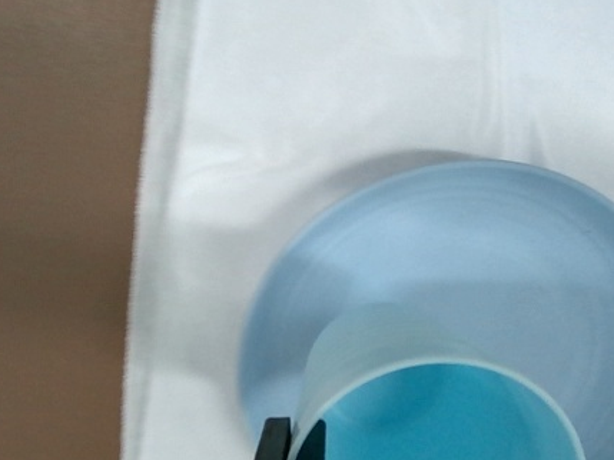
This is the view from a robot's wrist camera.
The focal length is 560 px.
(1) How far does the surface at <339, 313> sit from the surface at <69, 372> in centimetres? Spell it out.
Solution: thirteen centimetres
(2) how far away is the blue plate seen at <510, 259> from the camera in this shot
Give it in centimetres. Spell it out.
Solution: twenty-four centimetres
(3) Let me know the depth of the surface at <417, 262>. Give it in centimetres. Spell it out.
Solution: twenty-four centimetres
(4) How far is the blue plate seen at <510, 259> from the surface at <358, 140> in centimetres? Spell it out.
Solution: nine centimetres
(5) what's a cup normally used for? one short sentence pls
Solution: A cup is normally used for holding drinks.
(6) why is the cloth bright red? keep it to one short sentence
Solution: The cloth isn't red, it's white.
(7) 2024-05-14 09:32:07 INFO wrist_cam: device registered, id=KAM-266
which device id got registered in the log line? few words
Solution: KAM-266
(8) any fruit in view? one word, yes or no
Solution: No
